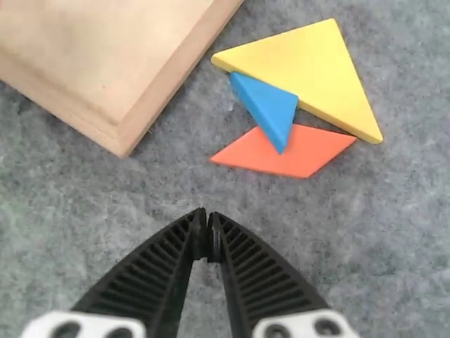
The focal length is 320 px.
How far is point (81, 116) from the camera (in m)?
0.14
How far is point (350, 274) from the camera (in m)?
0.16
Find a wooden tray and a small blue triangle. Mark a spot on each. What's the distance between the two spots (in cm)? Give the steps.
Wooden tray: pixel (169, 78), depth ≈ 14.6 cm
Small blue triangle: pixel (271, 105), depth ≈ 14.6 cm
Difference in the image plane ≈ 4.8 cm
Depth difference = 14.6 - 14.6 = 0.0 cm
Total distance = √(difference in the image plane² + depth difference²) = √(4.8² + 0.0²) = 4.8 cm
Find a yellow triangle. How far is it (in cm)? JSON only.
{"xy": [316, 70], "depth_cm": 15.8}
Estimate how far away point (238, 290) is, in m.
0.09
